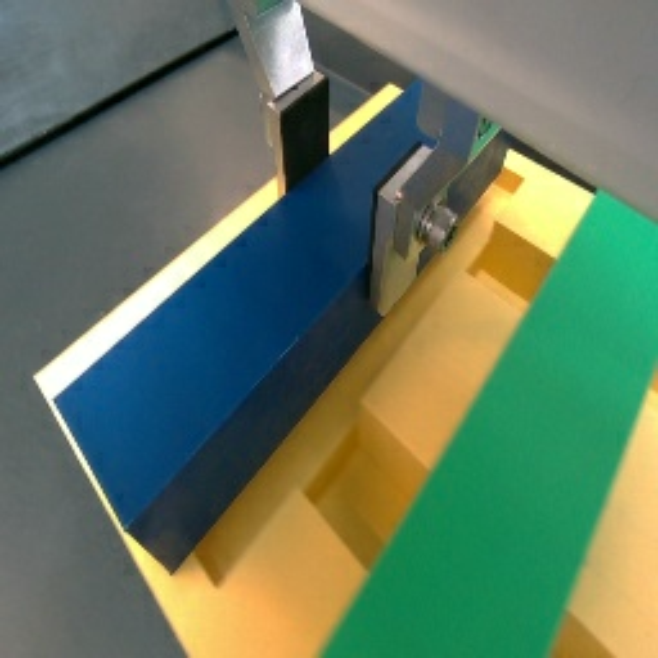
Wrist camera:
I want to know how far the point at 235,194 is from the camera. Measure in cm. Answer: The distance between the lens and the point at 235,194 is 29.0 centimetres.
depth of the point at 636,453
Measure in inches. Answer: The depth of the point at 636,453 is 5.3 inches.
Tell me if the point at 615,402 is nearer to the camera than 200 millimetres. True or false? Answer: true
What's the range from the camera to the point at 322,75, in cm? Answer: The point at 322,75 appears at a camera distance of 13.3 centimetres.
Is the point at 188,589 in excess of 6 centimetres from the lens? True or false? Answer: true
